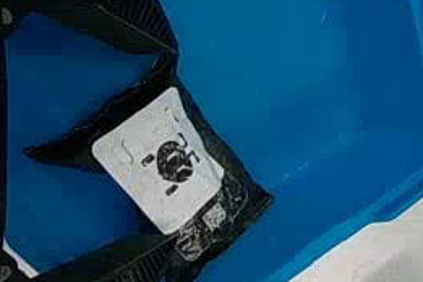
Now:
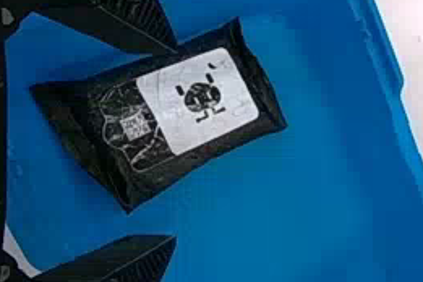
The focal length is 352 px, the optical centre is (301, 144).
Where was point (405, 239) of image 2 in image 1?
[388, 71]
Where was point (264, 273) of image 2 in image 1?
[214, 103]
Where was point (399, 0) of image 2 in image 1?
out of view
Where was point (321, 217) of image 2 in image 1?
[287, 43]
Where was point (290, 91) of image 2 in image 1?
out of view
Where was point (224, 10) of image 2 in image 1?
out of view
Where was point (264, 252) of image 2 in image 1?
[213, 78]
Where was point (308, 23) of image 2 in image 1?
out of view
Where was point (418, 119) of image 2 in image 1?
out of view
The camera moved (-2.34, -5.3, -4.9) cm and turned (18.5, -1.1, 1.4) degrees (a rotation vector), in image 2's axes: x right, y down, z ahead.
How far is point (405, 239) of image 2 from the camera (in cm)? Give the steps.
Match in image 1: (388, 71)
Lens distortion: small
Without the rotation = (388, 71) rotated by (-18.5, 1.1, -1.4) degrees = (393, 184)
Disparity in y = 184 − 239 = -55 px
Pixels from centre = 184 − 144 = 40 px
Depth = (focal length × move down − pixels from centre × move ahead) / disparity = (352 × (-5.3) − 40 × (-4.9)) / (-55) = (-1865.6 − (-196)) / (-55) = -1669.6 / (-55) = 30.4 cm
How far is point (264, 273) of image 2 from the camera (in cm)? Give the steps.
Match in image 1: (214, 103)
Lens distortion: small
Without the rotation = (214, 103) rotated by (-18.5, 1.1, -1.4) degrees = (220, 220)
Disparity in y = 220 − 273 = -53 px
Pixels from centre = 220 − 144 = 76 px
Depth = (focal length × move down − pixels from centre × move ahead) / disparity = (352 × (-5.3) − 76 × (-4.9)) / (-53) = (-1865.6 − (-372.4)) / (-53) = -1493.2 / (-53) = 28.2 cm
